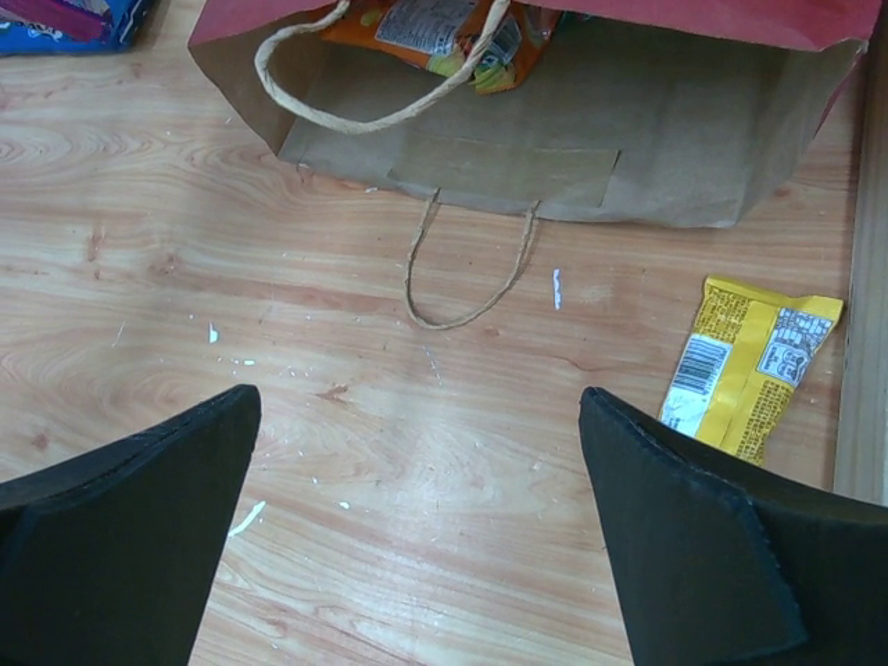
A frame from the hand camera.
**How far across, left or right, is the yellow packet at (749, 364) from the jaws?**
Around 161 millimeters right.

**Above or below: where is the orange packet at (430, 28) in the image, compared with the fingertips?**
In the image, the orange packet at (430, 28) is above the fingertips.

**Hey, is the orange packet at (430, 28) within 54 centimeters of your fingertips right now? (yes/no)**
Yes

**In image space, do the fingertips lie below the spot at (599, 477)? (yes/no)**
No.

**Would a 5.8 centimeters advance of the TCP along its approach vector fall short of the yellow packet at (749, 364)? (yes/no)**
Yes

